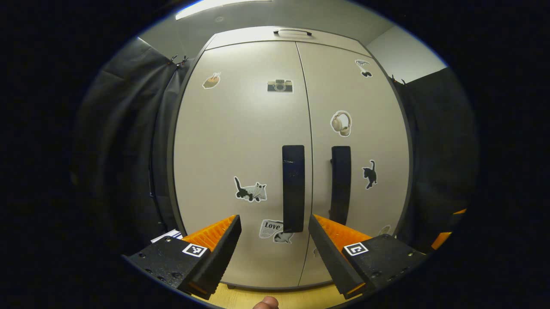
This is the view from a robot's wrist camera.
**Estimate the distance between the camera and the surface at (x=209, y=252).**
2.5 in

**So how far away from us is the surface at (x=194, y=180) in this picture?**
8.0 in

**How far does the surface at (x=240, y=151) lie from the point of view of this shot?**
8.2 in

**I want to know how far the surface at (x=194, y=180) is from the surface at (x=240, y=151).**
3.9 in

**What is the depth value of the surface at (x=279, y=221)?**
7.8 in

